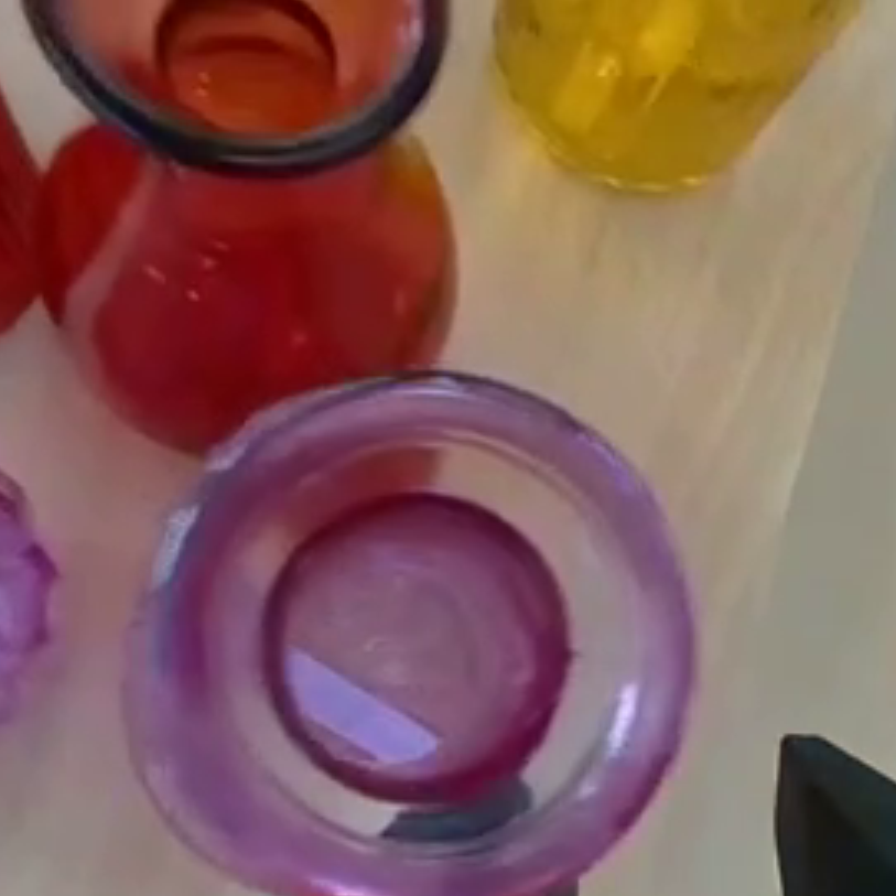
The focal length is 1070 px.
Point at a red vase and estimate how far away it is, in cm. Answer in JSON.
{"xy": [246, 246], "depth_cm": 14.9}
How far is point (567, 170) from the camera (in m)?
0.229
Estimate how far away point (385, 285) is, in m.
0.169
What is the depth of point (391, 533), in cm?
8.3
